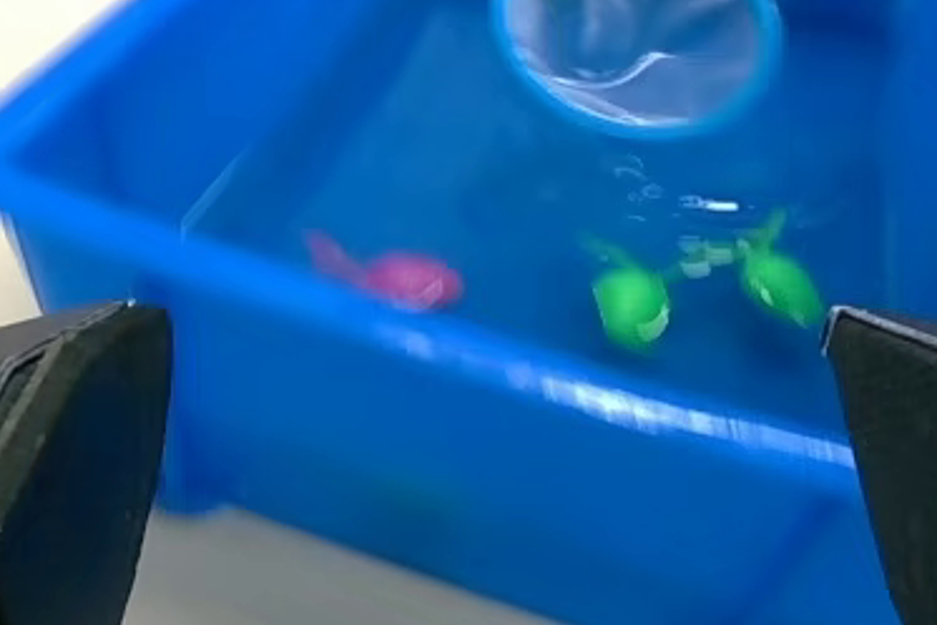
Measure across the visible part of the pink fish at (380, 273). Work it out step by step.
Real size ≈ 3.8 cm
Edge pixels: (313, 259), (460, 291)
Size in pixels = √((460 − 313)² + (291 − 259)²) = 150 px
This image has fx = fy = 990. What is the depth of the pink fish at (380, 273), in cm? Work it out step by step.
Distance = focal length × real size / size in pixels = 990 × 3.8 / 150 = 25.1 cm
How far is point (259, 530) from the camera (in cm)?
22.4
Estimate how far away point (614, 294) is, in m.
0.236
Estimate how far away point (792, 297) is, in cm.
24.4
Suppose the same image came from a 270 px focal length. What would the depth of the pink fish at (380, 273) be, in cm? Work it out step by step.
Distance = focal length × real size / size in pixels = 270 × 3.8 / 150 = 6.8 cm
